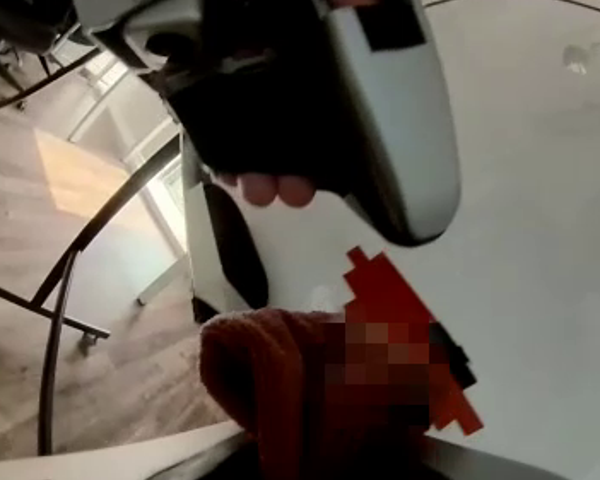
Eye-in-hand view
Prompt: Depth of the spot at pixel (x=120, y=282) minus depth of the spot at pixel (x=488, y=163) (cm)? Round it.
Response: From the viewpoint, the spot at pixel (x=120, y=282) is farther than the spot at pixel (x=488, y=163) by approximately 95 centimetres.

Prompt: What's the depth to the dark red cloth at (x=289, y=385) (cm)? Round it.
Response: The image puts the dark red cloth at (x=289, y=385) at a depth of 7 centimetres.

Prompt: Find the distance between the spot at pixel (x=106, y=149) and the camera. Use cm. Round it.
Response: The spot at pixel (x=106, y=149) has a depth from the camera of 181 centimetres.

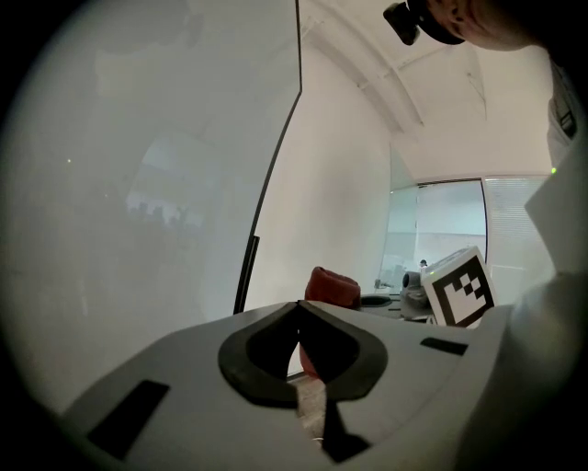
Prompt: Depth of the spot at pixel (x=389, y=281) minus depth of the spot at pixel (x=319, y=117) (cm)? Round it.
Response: From the viewpoint, the spot at pixel (x=389, y=281) is farther than the spot at pixel (x=319, y=117) by approximately 15 centimetres.

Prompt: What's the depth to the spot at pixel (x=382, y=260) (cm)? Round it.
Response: The image puts the spot at pixel (x=382, y=260) at a depth of 102 centimetres.

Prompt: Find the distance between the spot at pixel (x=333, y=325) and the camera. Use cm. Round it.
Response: The spot at pixel (x=333, y=325) has a depth from the camera of 7 centimetres.

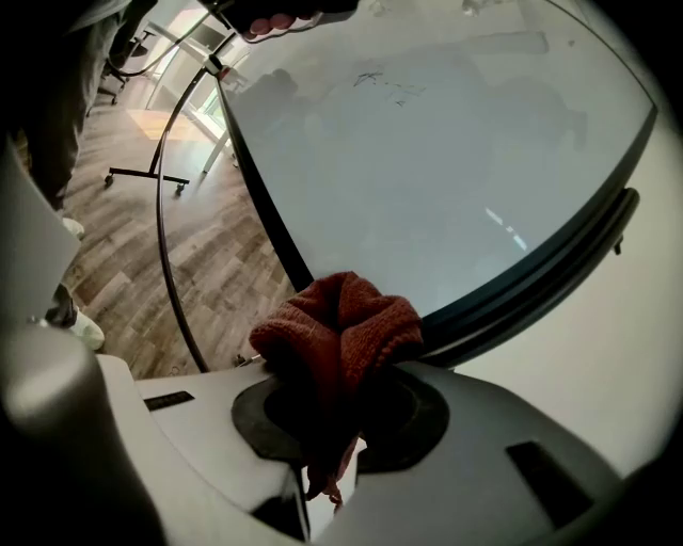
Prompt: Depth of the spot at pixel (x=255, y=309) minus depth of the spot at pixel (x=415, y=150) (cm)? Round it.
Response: From the viewpoint, the spot at pixel (x=255, y=309) is farther than the spot at pixel (x=415, y=150) by approximately 82 centimetres.

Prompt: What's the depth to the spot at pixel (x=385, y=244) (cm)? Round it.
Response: The image puts the spot at pixel (x=385, y=244) at a depth of 11 centimetres.

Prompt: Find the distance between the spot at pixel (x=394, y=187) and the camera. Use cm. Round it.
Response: The spot at pixel (x=394, y=187) has a depth from the camera of 11 centimetres.

